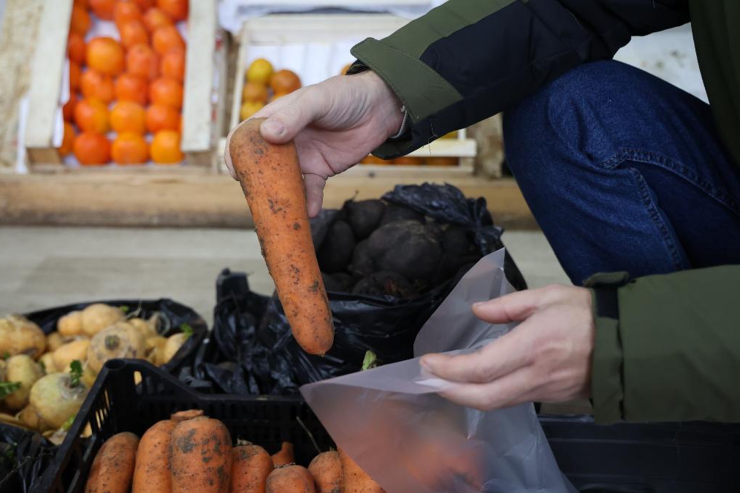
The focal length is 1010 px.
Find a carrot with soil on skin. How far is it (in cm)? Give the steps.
Position in the image: (284, 232)
Edge pixels: (249, 120), (321, 355)
Size in pixels = √((321 − 249)² + (355 − 120)²) = 246 px
True size ≈ 22.1 cm
Distance from the camera = focal length × true size / size in pixels = 1010 × 22.1 / 246 = 90.7 cm
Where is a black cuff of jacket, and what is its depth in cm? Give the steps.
Position in the image: (606, 348)
Edge pixels: (606, 274), (608, 423)
Size in pixels = √((608 − 606)² + (423 − 274)²) = 149 px
True size ≈ 10.9 cm
Distance from the camera = focal length × true size / size in pixels = 1010 × 10.9 / 149 = 73.9 cm
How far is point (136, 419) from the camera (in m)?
1.135
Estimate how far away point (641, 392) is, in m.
0.740
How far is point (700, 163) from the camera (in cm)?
105.7
